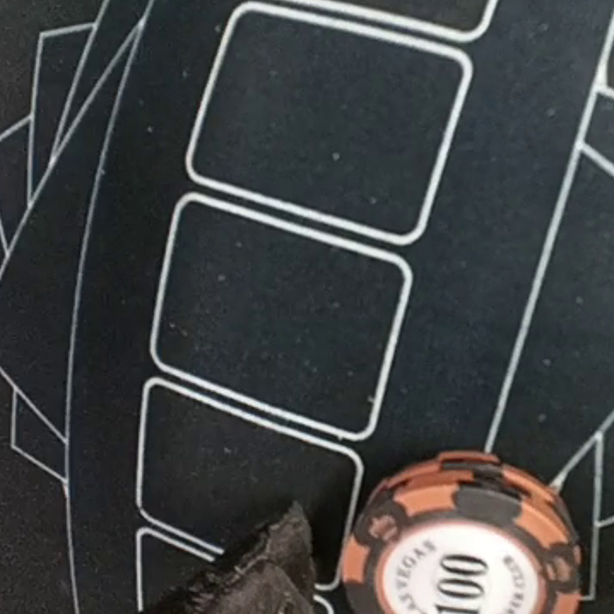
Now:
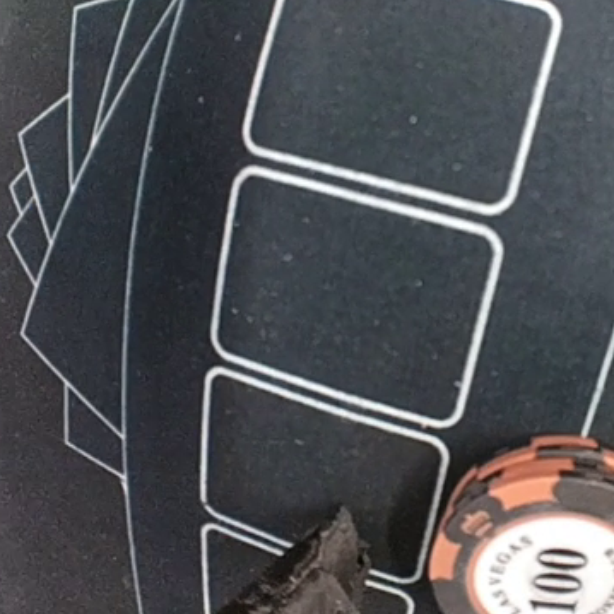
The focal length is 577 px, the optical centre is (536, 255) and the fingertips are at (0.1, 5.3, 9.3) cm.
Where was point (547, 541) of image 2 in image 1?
[449, 546]
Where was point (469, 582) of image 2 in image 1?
[378, 585]
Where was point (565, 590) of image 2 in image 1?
[468, 596]
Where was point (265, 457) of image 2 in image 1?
[196, 464]
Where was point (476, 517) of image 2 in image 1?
[382, 521]
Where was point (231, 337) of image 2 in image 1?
[168, 350]
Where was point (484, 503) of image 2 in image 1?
[390, 508]
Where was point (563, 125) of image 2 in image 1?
[469, 164]
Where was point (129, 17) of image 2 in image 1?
[89, 49]
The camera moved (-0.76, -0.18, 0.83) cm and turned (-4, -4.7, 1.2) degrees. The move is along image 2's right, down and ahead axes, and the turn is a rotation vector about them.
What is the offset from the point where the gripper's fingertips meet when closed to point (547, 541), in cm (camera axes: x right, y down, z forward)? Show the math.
In image 1: (449, 546)
Lens distortion: too large to triangulate
Depth by eye ≈ 7.9 cm
Right of the camera ≈ 0.2 cm
Down from the camera ≈ 4.2 cm
Offset = (right, down, depth) − fingertips = (0.2, 4.2, 7.9) − (0.1, 5.3, 9.3) = (0.1, -1.1, -1.4) cm
Between the fingers? maybe
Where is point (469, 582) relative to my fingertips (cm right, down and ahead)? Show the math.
In image 1: (378, 585)
Lens distortion: too large to triangulate
Depth by eye ≈ 8.0 cm
Right of the camera ≈ -1.1 cm
Down from the camera ≈ 5.1 cm
Offset = (right, down, depth) − fingertips = (-1.1, 5.1, 8.0) − (0.1, 5.3, 9.3) = (-1.2, -0.2, -1.3) cm
Between the fingers? yes
